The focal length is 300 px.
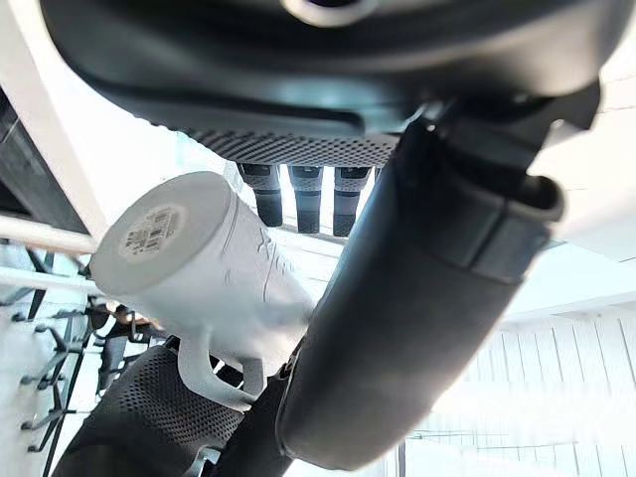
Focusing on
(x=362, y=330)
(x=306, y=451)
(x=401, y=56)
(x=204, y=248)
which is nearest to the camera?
(x=401, y=56)

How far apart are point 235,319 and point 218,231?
4.6 centimetres

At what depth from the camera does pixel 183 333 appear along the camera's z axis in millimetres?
136

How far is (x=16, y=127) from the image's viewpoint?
34.7 centimetres

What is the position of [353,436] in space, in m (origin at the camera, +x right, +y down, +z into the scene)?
(0.006, 0.050, 0.080)

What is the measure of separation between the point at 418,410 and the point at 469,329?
0.086 ft

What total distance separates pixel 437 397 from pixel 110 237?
153 millimetres

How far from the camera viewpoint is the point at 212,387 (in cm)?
13.6

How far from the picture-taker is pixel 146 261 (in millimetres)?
122

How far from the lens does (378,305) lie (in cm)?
6.3

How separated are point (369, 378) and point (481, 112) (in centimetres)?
5.8

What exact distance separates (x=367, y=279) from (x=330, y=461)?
6.5cm

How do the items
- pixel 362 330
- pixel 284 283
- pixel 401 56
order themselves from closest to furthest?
pixel 401 56 → pixel 362 330 → pixel 284 283

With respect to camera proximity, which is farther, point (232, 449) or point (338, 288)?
point (232, 449)

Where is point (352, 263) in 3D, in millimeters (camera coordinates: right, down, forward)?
(4, 3, 66)

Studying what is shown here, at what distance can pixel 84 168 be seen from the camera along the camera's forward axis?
0.378 meters

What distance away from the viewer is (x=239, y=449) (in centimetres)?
13.3

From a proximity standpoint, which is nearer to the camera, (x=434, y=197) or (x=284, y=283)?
(x=434, y=197)

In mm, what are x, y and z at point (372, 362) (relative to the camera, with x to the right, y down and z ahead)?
(9, 25, 68)

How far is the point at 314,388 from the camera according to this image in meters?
0.079

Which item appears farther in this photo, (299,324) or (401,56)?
(299,324)

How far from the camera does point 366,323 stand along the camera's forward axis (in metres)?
0.066
